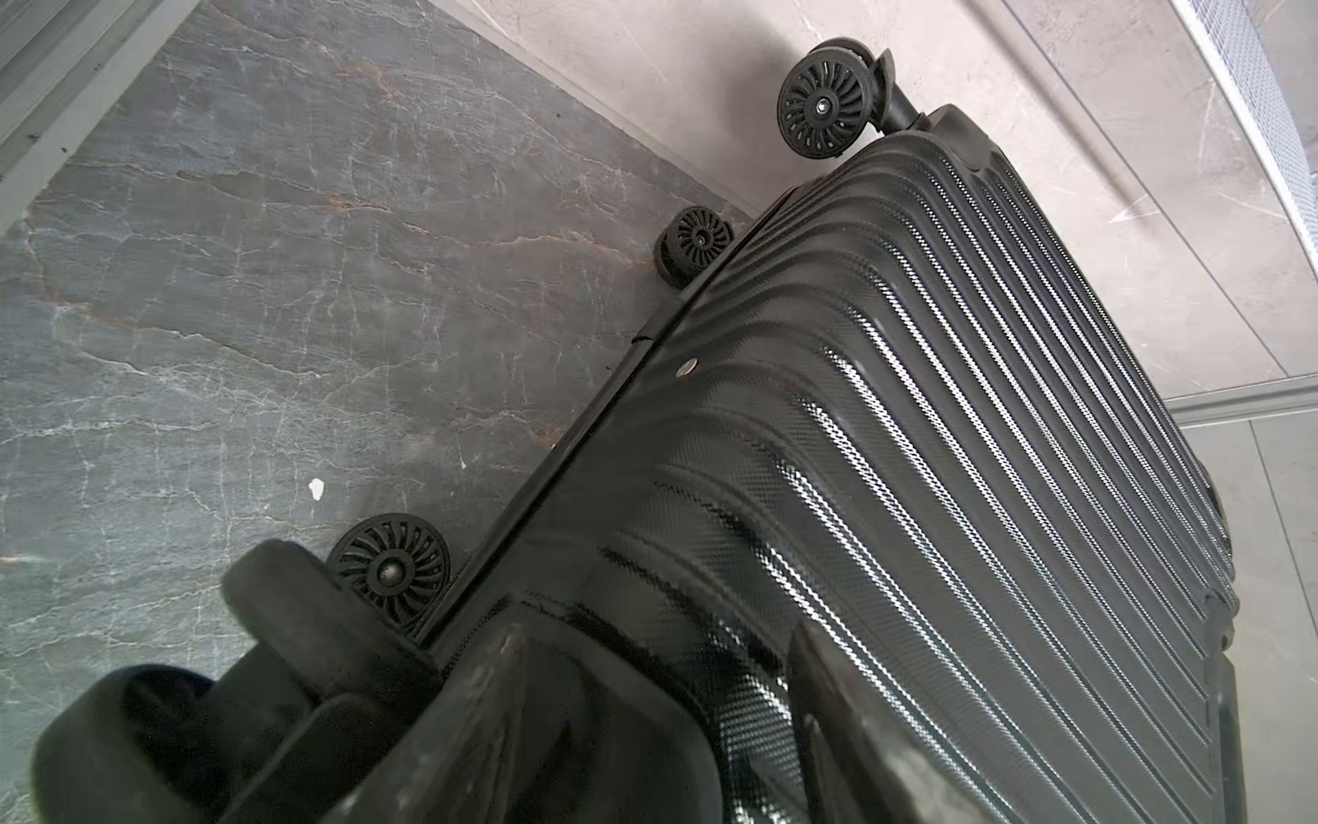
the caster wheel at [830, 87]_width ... 5 cm
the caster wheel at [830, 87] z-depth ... 26 cm
